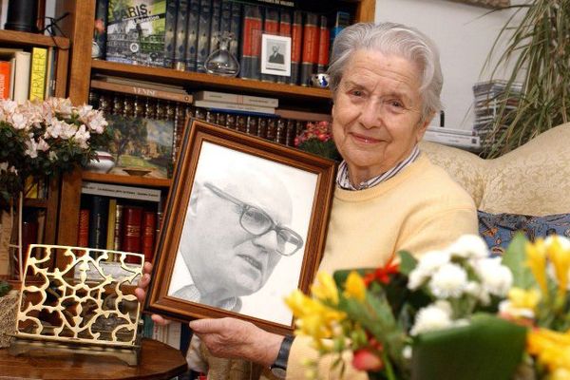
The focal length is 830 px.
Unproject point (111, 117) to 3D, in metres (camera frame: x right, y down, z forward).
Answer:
(-0.58, -0.24, 2.80)

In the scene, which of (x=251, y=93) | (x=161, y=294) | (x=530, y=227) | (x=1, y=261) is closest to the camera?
(x=161, y=294)

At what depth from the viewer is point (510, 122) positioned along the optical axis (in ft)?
10.3

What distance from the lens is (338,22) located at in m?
2.94

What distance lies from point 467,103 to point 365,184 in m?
1.68

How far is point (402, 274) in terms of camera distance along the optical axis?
793mm

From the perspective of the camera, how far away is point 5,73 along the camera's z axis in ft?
8.54

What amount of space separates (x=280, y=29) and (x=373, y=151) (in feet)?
4.07

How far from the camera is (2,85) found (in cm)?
259

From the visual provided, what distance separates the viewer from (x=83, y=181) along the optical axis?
2.72 m

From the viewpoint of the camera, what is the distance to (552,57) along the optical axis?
3.07 metres

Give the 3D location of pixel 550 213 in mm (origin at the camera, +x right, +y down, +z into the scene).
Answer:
(714, 63, 2238)

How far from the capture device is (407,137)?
1814 millimetres

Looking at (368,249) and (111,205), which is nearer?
(368,249)

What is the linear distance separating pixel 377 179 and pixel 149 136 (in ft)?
4.03

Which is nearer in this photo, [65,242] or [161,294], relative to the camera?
[161,294]

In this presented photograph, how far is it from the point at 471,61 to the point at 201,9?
46.4 inches

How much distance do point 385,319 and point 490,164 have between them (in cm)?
179

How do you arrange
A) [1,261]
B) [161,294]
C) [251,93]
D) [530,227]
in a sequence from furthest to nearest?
[251,93]
[1,261]
[530,227]
[161,294]

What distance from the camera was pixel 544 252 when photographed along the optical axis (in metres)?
0.69

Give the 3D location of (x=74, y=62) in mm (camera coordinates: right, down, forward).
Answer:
(-652, -396, 2580)

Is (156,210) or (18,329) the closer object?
(18,329)

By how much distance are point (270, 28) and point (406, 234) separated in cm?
144
